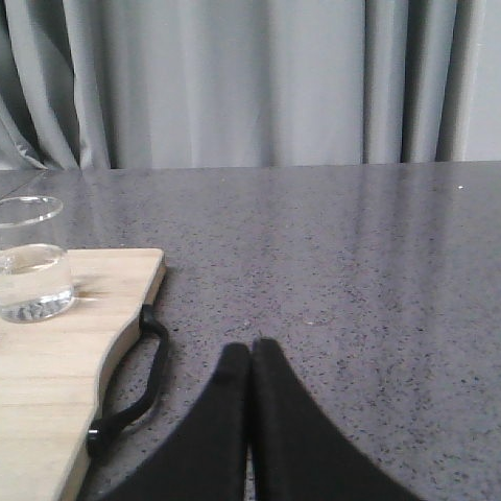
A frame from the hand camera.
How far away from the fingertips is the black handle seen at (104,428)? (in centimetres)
12.9

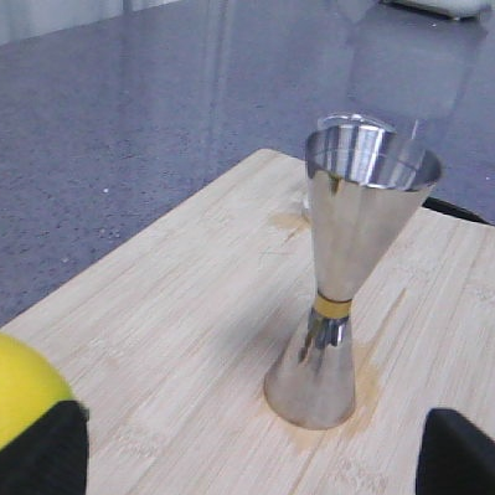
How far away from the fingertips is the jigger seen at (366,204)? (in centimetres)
10.5

